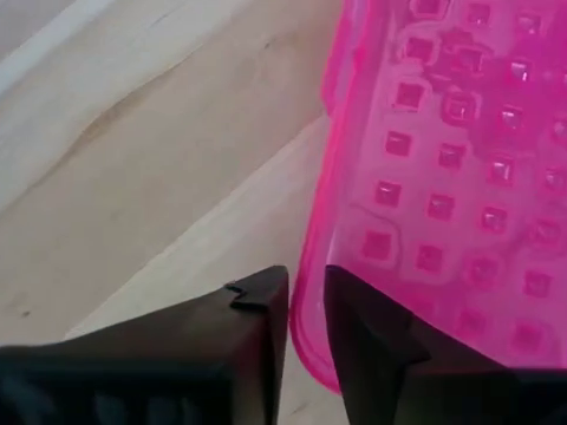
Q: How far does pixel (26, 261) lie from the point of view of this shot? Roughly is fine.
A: 5 in
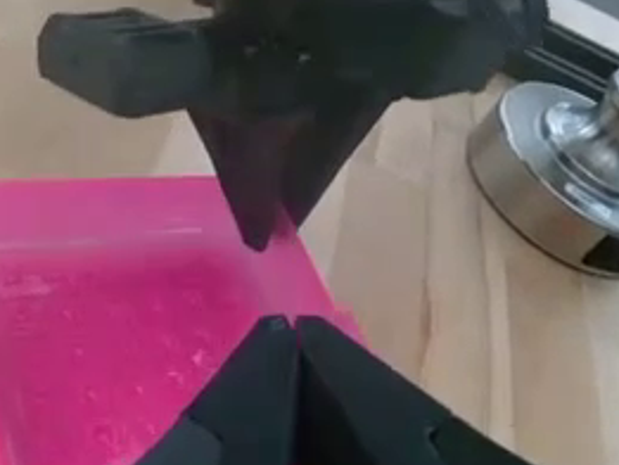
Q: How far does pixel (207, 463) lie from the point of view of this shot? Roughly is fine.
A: 3 in
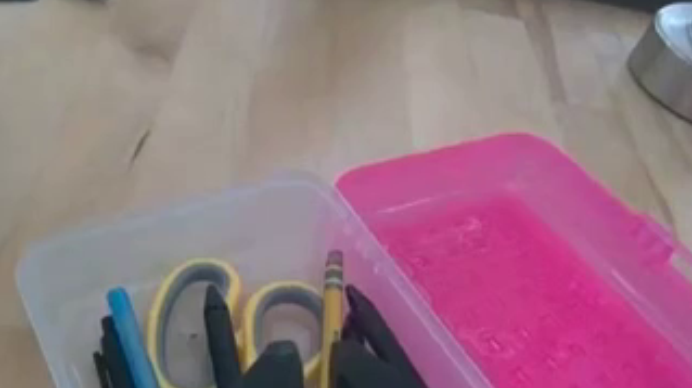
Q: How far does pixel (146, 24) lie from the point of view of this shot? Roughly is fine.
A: 17 in
